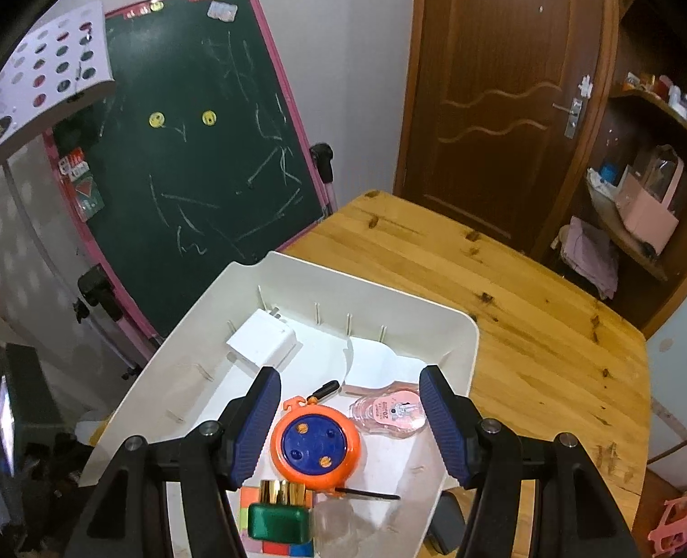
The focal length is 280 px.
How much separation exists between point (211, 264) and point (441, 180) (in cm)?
124.8

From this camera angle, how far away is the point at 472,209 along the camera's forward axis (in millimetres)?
1327

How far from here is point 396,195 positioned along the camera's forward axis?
1577 mm

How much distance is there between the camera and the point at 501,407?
0.246 meters

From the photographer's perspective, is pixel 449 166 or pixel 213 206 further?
pixel 449 166

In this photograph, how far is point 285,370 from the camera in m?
0.280

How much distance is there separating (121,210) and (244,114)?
0.299 m

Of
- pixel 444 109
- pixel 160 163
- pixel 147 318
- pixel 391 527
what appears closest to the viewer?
pixel 391 527

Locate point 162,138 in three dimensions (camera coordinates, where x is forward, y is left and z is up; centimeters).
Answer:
(37.1, 31.7, 25.2)

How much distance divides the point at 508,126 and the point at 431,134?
1.331 ft

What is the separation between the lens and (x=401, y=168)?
1458 millimetres

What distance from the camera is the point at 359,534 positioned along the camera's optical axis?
164 millimetres

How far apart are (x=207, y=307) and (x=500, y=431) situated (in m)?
0.254

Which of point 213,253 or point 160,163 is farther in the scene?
point 213,253

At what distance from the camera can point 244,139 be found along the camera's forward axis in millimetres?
489

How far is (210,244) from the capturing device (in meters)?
0.491

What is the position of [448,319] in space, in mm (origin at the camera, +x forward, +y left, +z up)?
(235, -94, -35)
